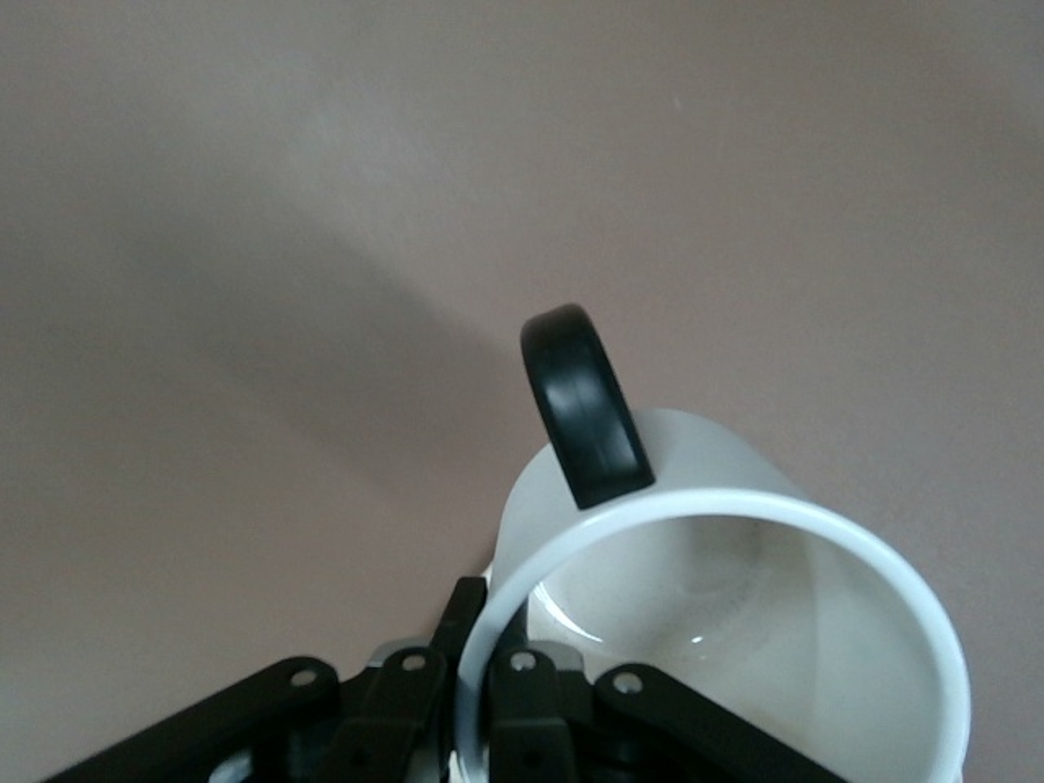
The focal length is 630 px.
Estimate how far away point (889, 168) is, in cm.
37.3
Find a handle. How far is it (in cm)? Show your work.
Location: (581, 403)
Endpoints: (546, 312), (616, 496)
Size in pixels = sqrt((616 - 546)^2 + (496 - 312)^2) = 197 px
Actual size: about 3.7 cm
Distance from the camera = focal length * actual size / size in pixels = 630 * 3.7 / 197 = 11.8 cm
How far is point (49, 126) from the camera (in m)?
0.402
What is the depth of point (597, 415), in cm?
11.3
